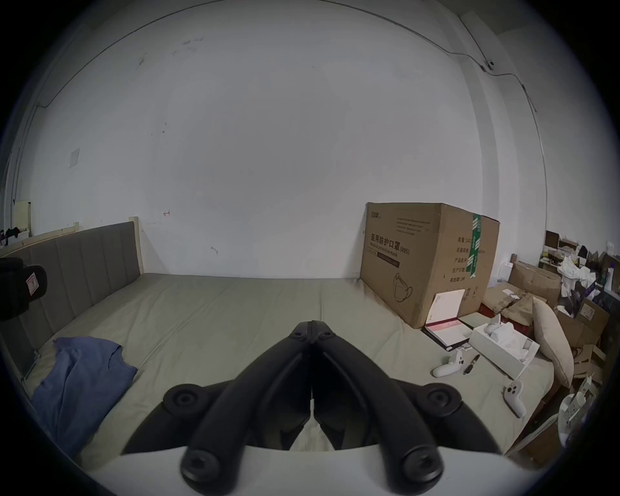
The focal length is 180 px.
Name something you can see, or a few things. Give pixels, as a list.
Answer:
- pillow (553, 338)
- white box (503, 342)
- blue shirt (80, 373)

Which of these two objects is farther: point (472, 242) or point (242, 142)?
point (242, 142)

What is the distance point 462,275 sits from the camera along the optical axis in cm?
60.3

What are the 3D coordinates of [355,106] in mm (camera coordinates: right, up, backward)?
(294, 910, -930)

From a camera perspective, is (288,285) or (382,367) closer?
(382,367)

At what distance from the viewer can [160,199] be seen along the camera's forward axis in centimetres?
87.2

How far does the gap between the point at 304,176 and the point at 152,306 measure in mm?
1021

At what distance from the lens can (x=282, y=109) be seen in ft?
2.887

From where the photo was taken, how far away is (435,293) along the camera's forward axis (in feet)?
1.954

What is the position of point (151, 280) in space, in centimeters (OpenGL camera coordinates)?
(-96.0, -19.3, -82.7)

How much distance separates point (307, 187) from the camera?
39.85 inches

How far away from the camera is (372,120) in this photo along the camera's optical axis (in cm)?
96.3

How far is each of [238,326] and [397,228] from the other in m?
0.800

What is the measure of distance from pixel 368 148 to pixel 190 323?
4.247 ft

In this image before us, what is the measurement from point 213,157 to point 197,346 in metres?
0.965

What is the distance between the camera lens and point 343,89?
892 millimetres

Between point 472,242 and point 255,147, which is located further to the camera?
point 255,147

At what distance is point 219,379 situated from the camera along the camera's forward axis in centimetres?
35.2
